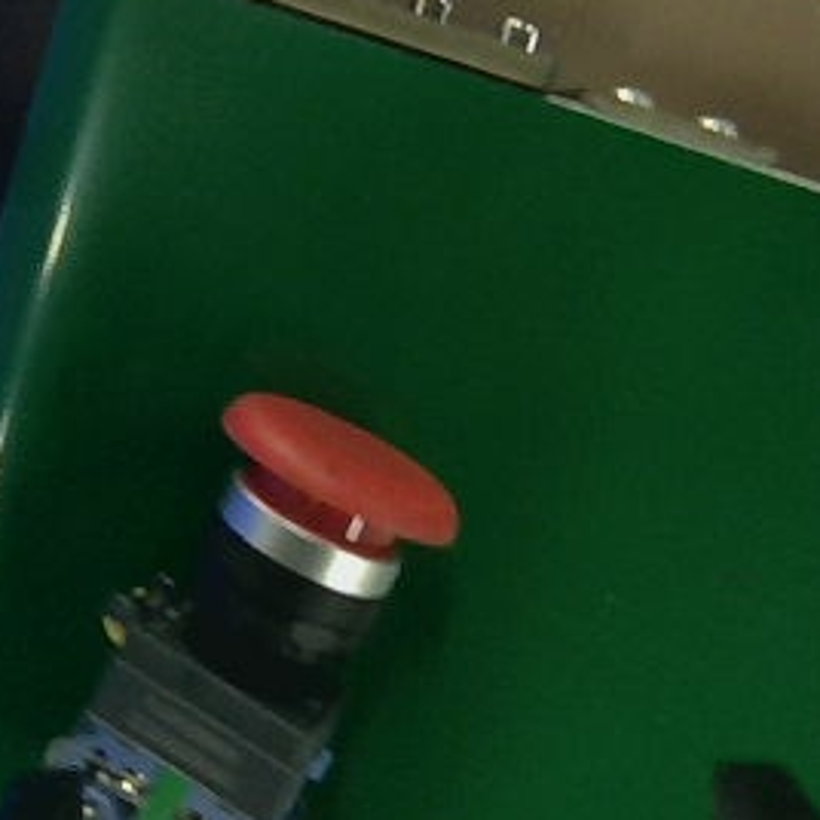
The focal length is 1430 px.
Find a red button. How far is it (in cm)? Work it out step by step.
Location: (338, 478)
Opposite edges: (223, 423), (453, 538)
Size in the image = sqrt((453 - 223)^2 + (538 - 423)^2) = 257 px
True size: about 4.3 cm
Depth = focal length * true size / size in the image = 1430 * 4.3 / 257 = 23.9 cm
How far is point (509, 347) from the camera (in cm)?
24.3
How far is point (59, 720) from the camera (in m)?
0.253
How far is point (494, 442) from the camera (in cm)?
24.6
